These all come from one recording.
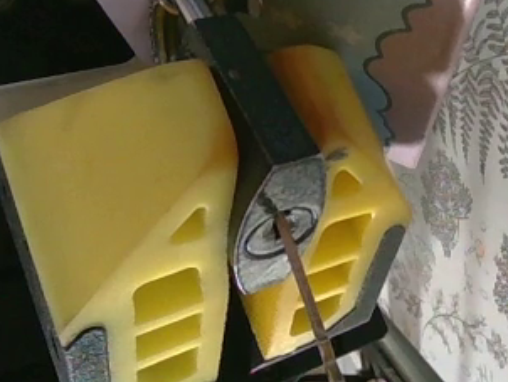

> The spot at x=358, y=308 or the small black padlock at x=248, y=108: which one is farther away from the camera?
spot at x=358, y=308
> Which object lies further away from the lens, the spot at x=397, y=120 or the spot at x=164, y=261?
spot at x=397, y=120
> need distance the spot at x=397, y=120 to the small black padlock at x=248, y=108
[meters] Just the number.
0.046
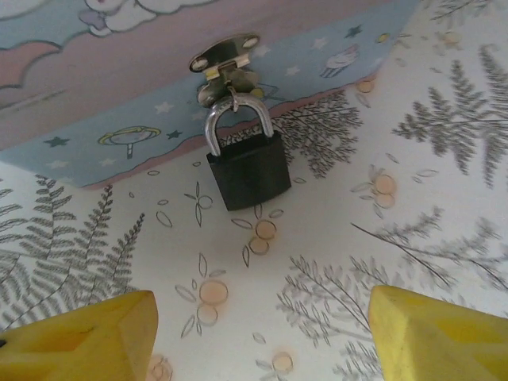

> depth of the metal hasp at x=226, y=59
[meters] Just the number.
0.094
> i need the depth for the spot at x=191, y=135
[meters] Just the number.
0.137
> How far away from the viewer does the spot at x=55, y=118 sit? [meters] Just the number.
0.089
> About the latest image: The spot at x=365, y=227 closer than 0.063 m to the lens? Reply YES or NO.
NO
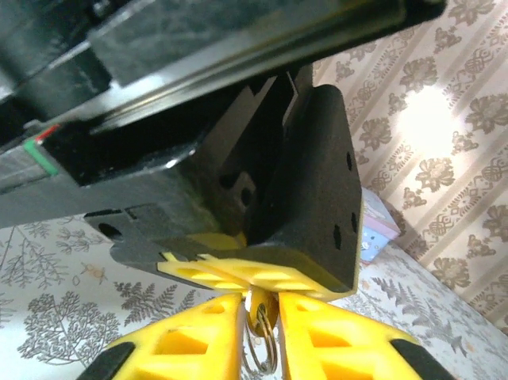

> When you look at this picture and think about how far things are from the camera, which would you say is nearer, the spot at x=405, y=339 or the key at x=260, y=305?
spot at x=405, y=339
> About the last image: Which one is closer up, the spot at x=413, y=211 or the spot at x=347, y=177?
spot at x=347, y=177
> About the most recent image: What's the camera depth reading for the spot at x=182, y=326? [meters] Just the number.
0.071
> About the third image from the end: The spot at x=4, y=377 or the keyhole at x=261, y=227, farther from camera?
spot at x=4, y=377
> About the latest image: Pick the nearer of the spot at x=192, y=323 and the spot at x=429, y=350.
spot at x=192, y=323
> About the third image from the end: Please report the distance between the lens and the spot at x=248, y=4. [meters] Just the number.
0.106
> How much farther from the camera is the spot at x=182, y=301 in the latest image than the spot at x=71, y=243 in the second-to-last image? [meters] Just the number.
0.128
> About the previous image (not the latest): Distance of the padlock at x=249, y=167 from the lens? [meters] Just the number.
0.128
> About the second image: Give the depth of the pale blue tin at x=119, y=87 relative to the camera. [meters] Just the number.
0.089
